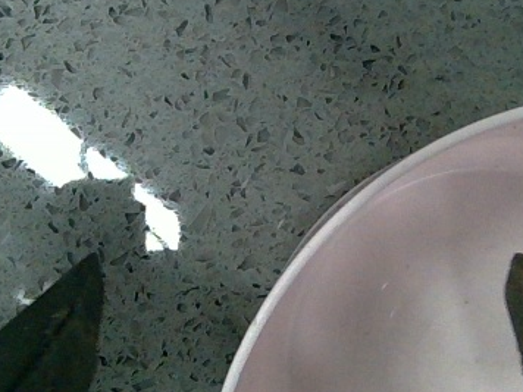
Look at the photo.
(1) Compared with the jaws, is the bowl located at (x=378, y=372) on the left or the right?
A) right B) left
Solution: A
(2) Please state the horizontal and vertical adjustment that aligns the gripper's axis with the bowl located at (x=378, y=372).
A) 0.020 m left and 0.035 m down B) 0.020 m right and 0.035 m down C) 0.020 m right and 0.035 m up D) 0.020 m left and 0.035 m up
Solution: B
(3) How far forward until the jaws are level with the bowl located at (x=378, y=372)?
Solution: 0.006 m.
